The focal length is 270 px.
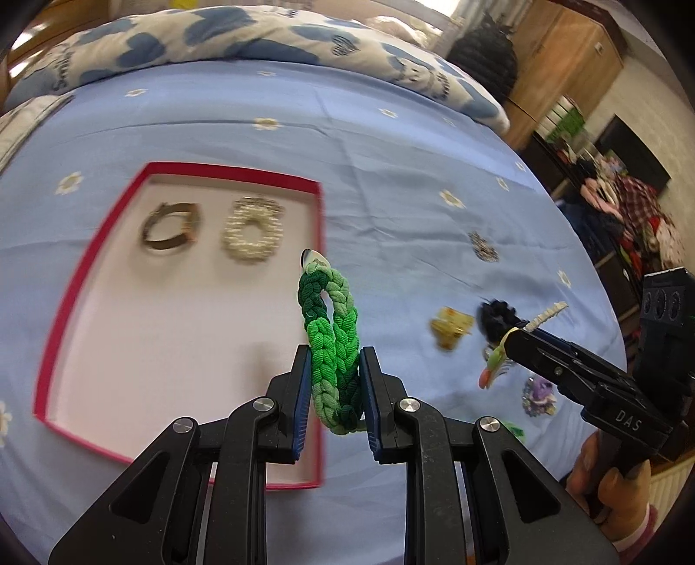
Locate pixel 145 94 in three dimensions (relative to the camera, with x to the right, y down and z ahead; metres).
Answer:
(-0.394, -0.399, 0.339)

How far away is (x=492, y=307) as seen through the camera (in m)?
0.280

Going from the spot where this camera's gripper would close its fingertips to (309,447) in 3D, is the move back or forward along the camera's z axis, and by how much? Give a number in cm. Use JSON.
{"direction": "forward", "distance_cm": 2.8}

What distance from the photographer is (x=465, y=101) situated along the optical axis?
77.5cm

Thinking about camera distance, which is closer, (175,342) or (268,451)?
(268,451)

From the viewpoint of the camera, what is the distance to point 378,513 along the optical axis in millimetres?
142

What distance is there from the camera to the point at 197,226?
0.231 meters

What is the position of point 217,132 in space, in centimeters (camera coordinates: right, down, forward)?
(-17.5, -22.8, 32.2)

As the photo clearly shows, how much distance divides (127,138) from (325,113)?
1.177ft

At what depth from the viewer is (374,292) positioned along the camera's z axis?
258 mm

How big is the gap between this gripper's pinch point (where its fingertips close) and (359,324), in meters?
0.104

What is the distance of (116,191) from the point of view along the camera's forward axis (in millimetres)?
222

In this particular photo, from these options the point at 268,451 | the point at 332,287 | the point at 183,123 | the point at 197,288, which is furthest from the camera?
the point at 183,123

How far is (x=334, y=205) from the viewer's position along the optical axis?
307 mm

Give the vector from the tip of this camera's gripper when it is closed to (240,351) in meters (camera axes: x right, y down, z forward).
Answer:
(-0.071, 0.014, 0.058)

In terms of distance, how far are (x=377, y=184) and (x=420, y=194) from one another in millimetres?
77

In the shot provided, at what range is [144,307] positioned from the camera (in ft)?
0.583

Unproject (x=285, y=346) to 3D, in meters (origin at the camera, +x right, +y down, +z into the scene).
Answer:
(-0.039, 0.046, 0.201)

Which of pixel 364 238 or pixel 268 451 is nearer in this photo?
pixel 268 451

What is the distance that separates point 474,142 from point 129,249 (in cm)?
91.1

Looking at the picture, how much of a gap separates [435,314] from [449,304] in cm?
2.9

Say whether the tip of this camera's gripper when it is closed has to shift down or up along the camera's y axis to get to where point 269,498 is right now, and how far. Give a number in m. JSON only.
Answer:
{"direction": "down", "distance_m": 0.106}

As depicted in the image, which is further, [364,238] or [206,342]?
[364,238]

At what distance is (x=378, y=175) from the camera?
370mm

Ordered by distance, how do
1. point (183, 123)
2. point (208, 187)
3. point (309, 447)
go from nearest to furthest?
1. point (309, 447)
2. point (208, 187)
3. point (183, 123)

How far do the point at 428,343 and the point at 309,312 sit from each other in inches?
6.24

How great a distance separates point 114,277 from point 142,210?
86mm
